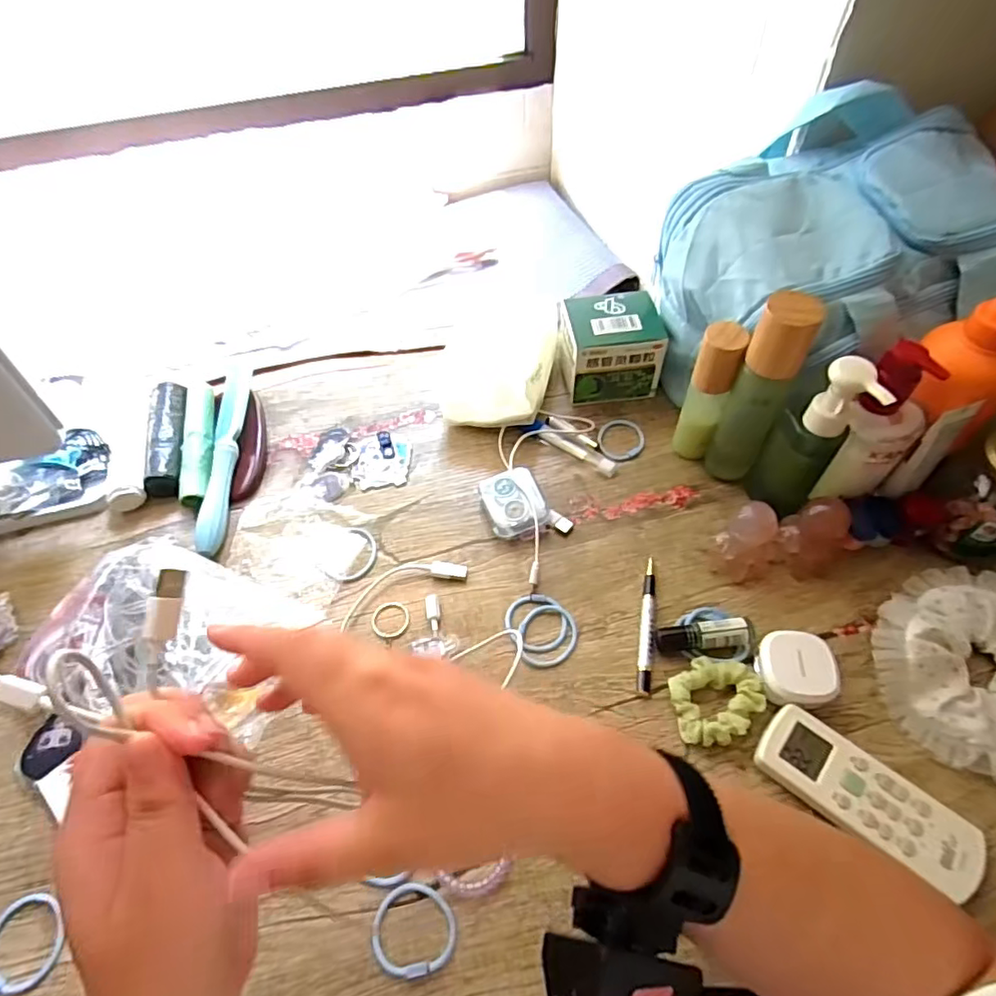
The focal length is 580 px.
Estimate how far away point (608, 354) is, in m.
0.55
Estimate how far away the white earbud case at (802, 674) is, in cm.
41.8
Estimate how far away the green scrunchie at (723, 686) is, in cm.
41.6
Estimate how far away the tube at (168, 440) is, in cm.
57.4
